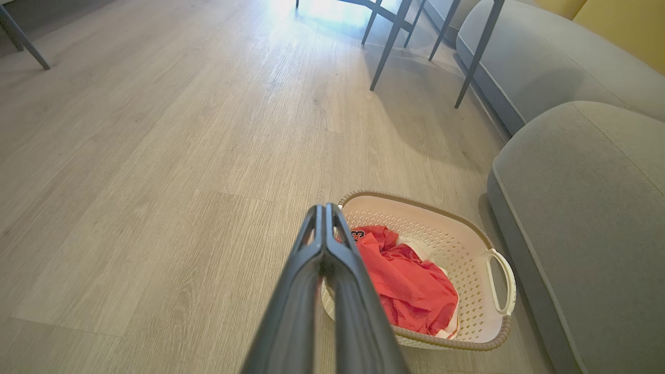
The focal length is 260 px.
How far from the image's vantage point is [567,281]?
0.43 metres

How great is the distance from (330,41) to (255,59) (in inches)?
17.34

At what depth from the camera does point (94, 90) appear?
74.1 cm

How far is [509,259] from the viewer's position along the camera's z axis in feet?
1.98

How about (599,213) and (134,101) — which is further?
(134,101)

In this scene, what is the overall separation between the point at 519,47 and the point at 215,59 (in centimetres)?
122.4

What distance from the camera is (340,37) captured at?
1.33m

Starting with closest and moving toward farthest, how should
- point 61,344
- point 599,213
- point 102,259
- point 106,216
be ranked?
point 61,344
point 599,213
point 102,259
point 106,216

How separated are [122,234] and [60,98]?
539mm

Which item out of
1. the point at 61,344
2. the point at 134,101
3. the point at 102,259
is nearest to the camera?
the point at 61,344

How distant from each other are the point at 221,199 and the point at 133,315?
0.27 meters

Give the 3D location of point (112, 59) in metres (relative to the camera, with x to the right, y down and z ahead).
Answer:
(-0.755, -0.407, 0.848)

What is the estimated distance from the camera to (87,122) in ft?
2.17

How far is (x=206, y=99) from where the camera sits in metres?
0.81

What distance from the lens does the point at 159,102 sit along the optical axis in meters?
0.76

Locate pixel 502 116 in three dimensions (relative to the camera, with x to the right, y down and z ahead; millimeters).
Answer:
(702, -248, 1017)

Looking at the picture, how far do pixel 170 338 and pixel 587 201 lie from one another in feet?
2.45

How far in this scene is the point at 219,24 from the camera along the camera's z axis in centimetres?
116.3

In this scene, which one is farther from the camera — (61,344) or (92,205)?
(92,205)

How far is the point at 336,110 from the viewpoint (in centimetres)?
91.0

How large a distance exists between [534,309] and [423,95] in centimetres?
88.4

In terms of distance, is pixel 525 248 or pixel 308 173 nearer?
pixel 525 248

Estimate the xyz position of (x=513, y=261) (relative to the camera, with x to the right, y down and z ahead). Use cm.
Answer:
(41.9, 19.4, 56.8)
